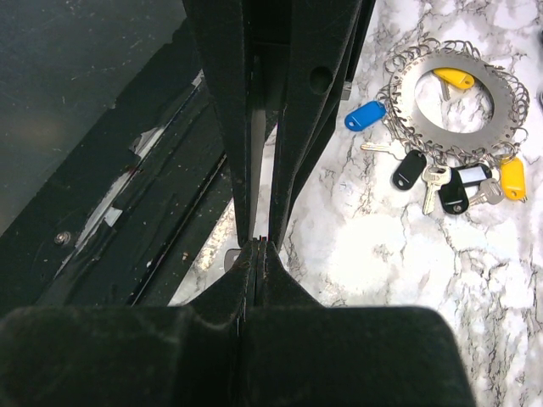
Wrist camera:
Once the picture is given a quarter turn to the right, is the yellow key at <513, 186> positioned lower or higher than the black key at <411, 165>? lower
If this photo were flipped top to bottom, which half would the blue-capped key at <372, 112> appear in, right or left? right
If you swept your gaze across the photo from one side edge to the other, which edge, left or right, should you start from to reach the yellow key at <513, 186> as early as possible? right
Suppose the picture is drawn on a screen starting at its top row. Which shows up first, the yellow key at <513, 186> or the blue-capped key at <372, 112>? the blue-capped key
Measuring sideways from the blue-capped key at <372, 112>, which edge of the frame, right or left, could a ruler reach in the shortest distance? right
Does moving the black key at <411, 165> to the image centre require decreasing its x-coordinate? yes
